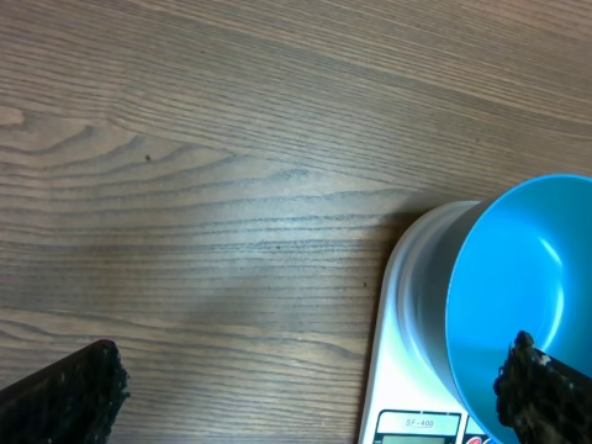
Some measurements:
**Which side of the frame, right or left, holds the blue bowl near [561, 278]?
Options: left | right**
right

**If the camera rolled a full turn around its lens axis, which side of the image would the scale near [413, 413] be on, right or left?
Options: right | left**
right

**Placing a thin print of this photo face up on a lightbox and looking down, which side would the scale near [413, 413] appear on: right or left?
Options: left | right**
right

